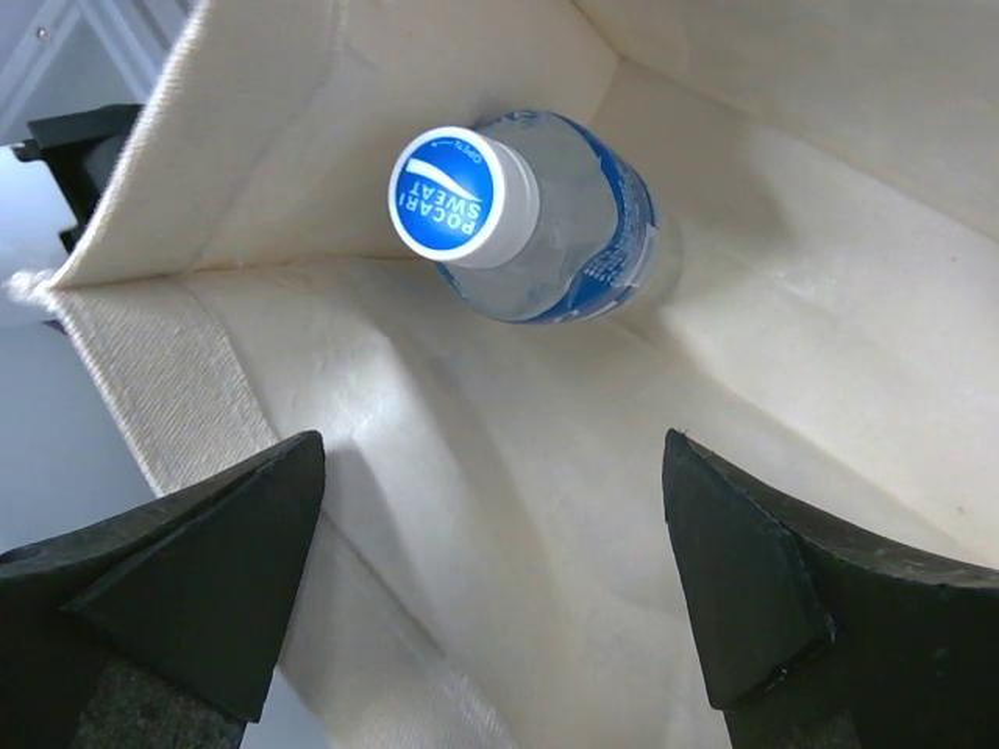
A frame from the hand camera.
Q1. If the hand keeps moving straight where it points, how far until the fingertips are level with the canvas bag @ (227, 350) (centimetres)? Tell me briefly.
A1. To be level with the canvas bag @ (227, 350), the gripper must still advance 1.2 cm.

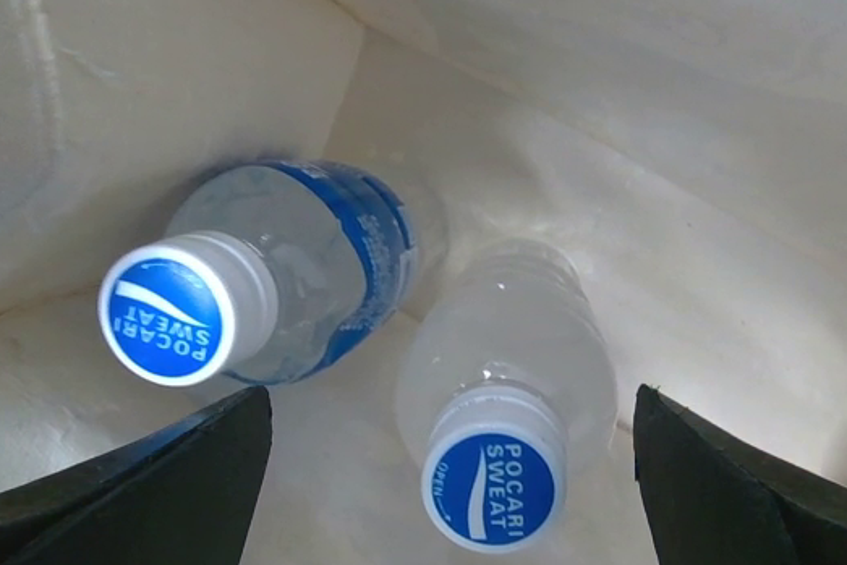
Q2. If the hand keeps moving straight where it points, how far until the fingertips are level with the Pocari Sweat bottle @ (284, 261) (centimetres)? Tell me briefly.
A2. To be level with the Pocari Sweat bottle @ (284, 261), the gripper must still advance 2.7 cm.

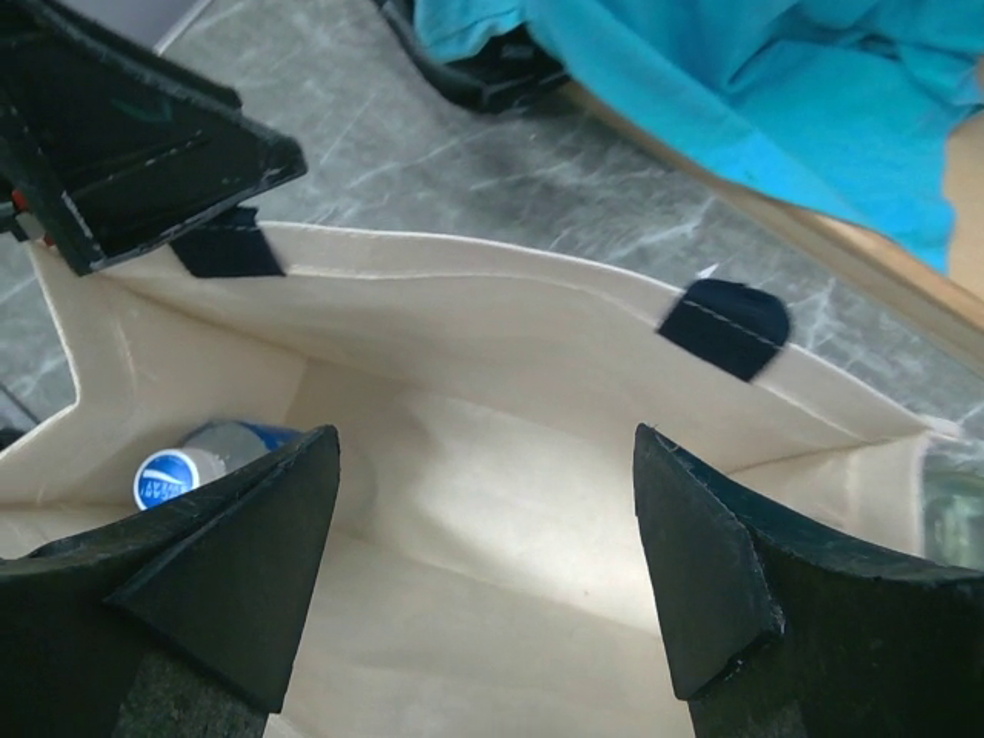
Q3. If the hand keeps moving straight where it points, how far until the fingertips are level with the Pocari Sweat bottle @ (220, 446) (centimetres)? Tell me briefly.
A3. To be level with the Pocari Sweat bottle @ (220, 446), the gripper must still advance 7.0 cm.

